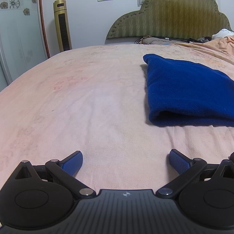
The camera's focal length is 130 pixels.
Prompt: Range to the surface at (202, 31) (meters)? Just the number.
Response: 1.251

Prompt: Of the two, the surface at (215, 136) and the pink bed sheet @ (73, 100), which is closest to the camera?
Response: surface at (215, 136)

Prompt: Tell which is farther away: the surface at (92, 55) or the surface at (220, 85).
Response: surface at (92, 55)

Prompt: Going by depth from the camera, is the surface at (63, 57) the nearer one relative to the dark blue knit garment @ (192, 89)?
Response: No.

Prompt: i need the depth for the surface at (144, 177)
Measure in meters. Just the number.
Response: 0.126

